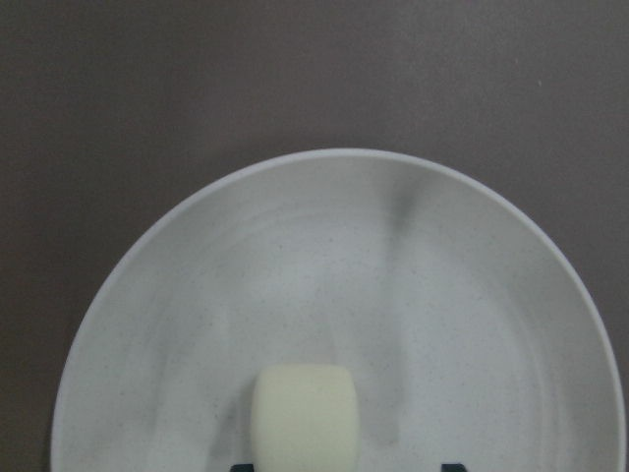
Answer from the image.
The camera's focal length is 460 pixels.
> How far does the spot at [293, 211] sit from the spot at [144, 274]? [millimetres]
59
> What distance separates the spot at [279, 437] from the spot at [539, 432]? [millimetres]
107
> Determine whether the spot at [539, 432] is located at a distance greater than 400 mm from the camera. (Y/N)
N
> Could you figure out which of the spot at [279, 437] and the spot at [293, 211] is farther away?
spot at [293, 211]
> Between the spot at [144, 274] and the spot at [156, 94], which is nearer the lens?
spot at [144, 274]
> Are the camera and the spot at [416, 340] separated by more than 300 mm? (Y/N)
N
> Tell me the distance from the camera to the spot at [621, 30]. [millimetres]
218
